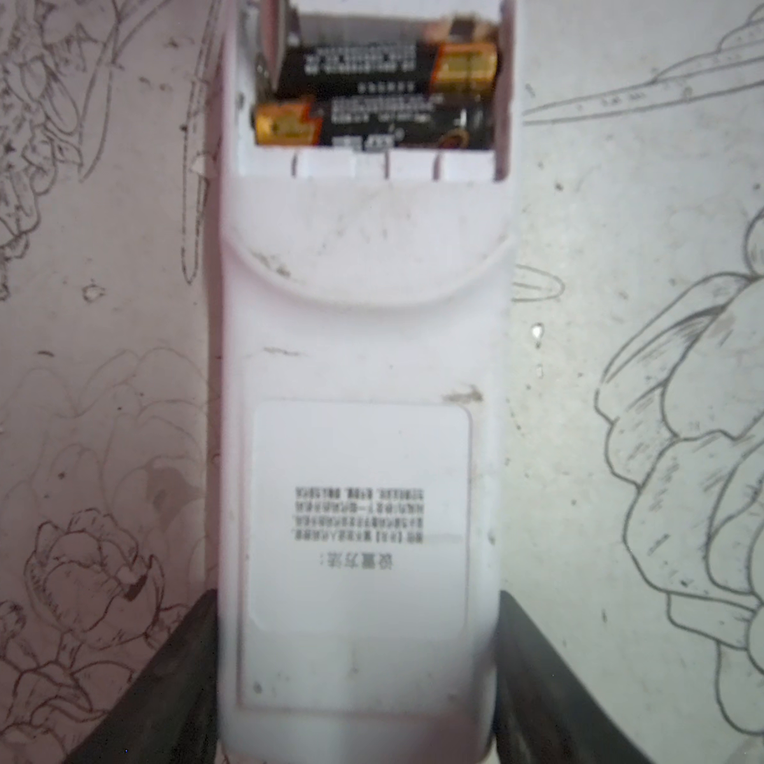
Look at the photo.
### Estimate the physical length of the battery @ (363, 123) from the picture.
a. 0.021 m
b. 0.045 m
b

### The battery @ (363, 123): how wide?
0.010 m

